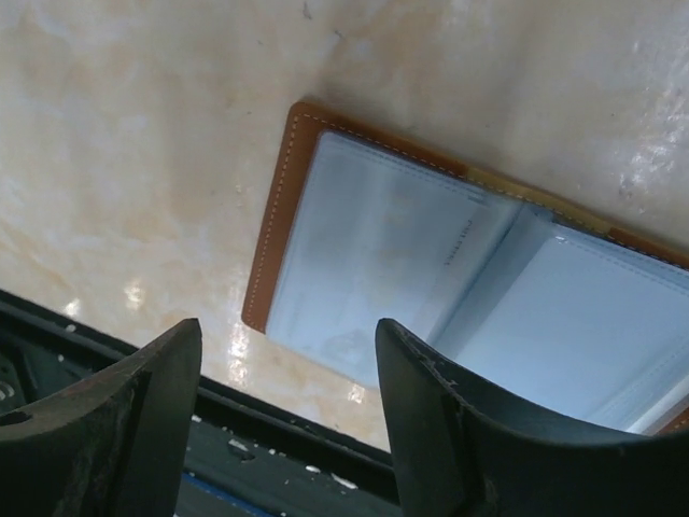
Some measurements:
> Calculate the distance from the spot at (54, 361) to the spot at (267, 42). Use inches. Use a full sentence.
The actual distance between the spot at (54, 361) and the spot at (267, 42) is close to 9.7 in.
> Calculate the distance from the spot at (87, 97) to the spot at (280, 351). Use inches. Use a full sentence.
The actual distance between the spot at (87, 97) and the spot at (280, 351) is close to 5.3 in.
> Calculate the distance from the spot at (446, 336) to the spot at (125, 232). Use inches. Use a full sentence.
The actual distance between the spot at (446, 336) and the spot at (125, 232) is close to 5.8 in.
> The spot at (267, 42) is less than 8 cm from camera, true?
no
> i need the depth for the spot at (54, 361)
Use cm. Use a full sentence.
Looking through the camera, the spot at (54, 361) is about 27.8 cm away.
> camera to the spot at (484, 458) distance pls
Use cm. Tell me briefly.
The spot at (484, 458) is at a depth of 6.9 cm.
